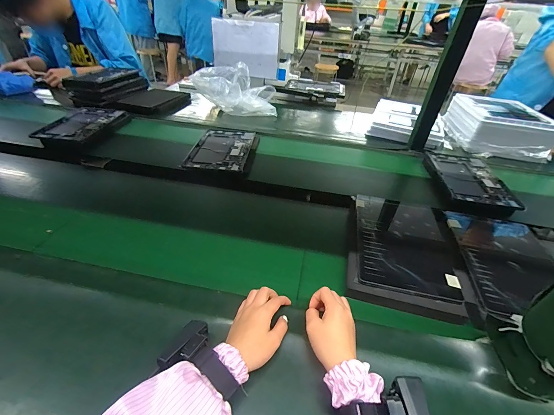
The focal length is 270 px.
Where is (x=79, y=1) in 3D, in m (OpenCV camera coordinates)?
(-0.794, -0.827, 1.087)

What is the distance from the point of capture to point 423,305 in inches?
17.34

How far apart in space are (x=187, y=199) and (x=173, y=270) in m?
0.256

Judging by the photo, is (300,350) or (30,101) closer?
(300,350)

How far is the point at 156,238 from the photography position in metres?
0.595

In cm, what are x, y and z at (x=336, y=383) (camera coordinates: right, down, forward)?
(6.9, 20.7, 31.7)

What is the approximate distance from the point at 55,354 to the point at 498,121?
120.2 centimetres

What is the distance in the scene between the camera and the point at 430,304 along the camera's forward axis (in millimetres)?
438

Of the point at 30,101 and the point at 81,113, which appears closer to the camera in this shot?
the point at 81,113

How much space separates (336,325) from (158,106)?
3.447ft

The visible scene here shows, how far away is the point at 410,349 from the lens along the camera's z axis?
1.305ft

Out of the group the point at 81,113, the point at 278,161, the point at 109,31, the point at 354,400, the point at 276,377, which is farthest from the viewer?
the point at 109,31

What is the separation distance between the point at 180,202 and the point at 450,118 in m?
1.061

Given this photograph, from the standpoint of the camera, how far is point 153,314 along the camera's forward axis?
16.49 inches

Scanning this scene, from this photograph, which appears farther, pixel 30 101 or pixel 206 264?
pixel 30 101

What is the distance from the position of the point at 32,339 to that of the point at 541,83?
1.582 meters

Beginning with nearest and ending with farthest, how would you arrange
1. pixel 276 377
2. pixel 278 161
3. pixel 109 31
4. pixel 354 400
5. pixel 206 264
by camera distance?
pixel 354 400, pixel 276 377, pixel 206 264, pixel 278 161, pixel 109 31

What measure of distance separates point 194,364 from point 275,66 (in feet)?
3.816

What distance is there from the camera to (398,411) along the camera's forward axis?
0.916ft

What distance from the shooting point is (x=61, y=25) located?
1148 millimetres

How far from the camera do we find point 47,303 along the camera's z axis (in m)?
0.430

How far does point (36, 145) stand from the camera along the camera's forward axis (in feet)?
2.910

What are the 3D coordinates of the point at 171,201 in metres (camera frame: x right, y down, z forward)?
(-0.300, -0.017, 0.768)
